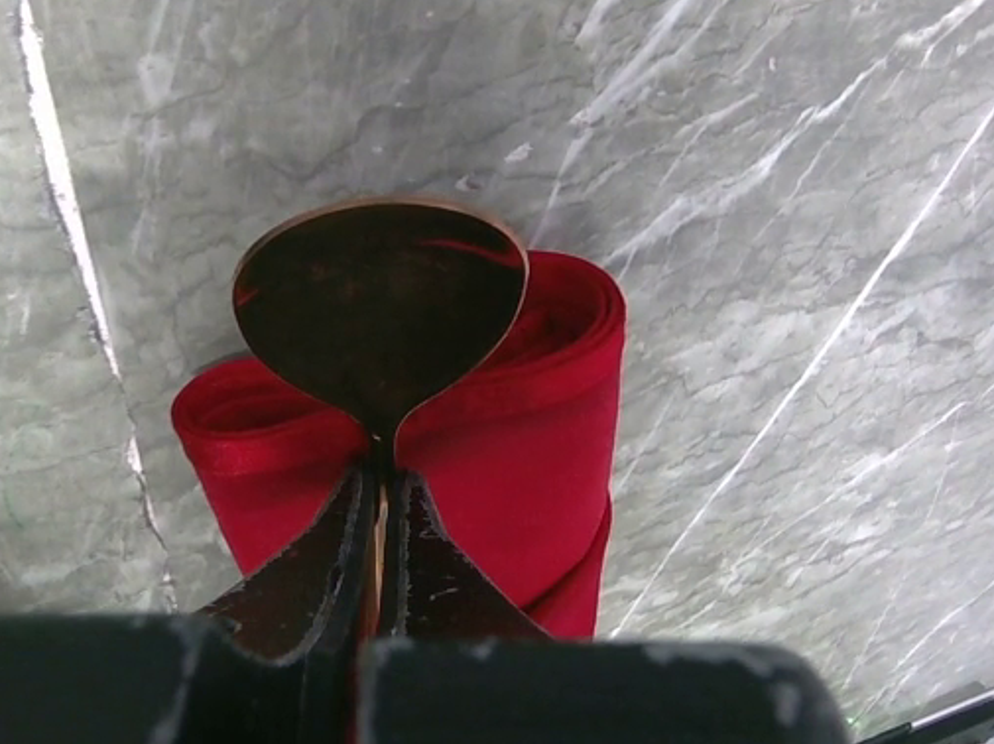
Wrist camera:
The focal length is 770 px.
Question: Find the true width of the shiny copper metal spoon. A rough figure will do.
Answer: 0.04m

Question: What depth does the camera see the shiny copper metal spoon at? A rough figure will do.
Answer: 0.12m

